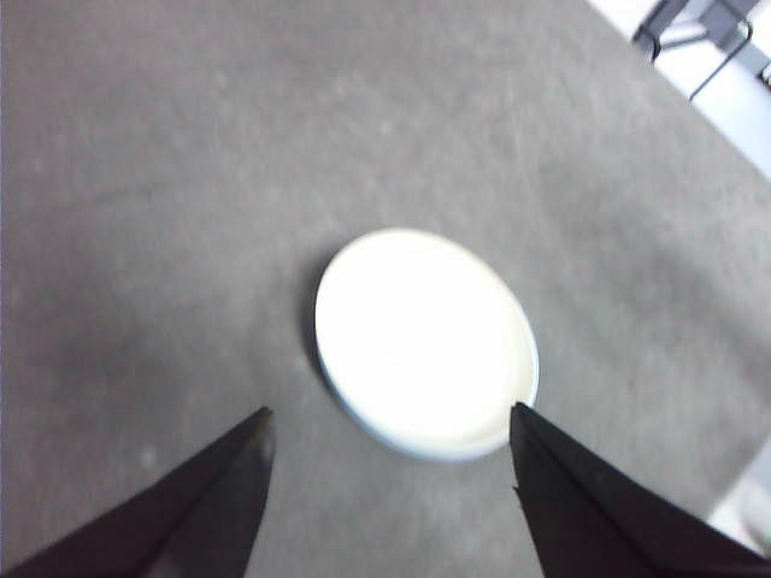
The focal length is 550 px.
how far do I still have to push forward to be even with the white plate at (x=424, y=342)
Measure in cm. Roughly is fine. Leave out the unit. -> 33
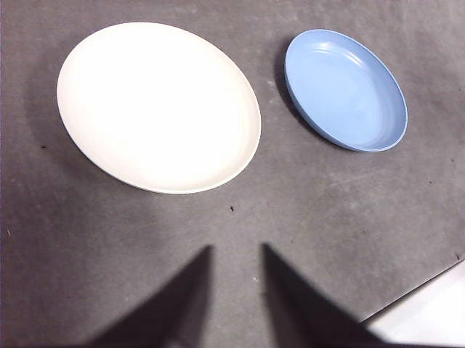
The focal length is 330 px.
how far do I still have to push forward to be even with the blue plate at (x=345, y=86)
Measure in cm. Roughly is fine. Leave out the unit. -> 40
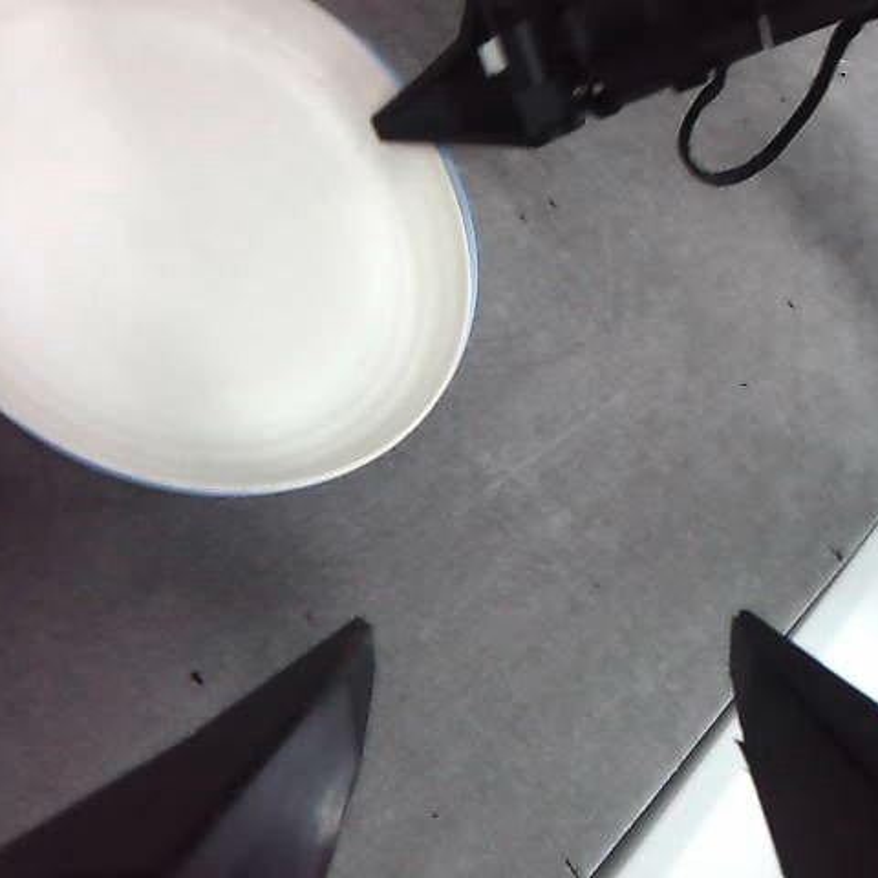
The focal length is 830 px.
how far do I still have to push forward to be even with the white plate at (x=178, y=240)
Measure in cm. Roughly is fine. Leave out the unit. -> 18
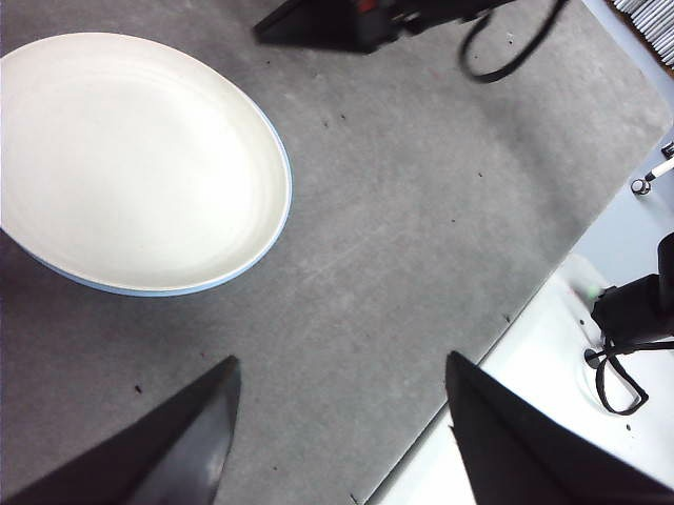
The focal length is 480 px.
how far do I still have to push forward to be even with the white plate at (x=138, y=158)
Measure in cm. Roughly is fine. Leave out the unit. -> 21
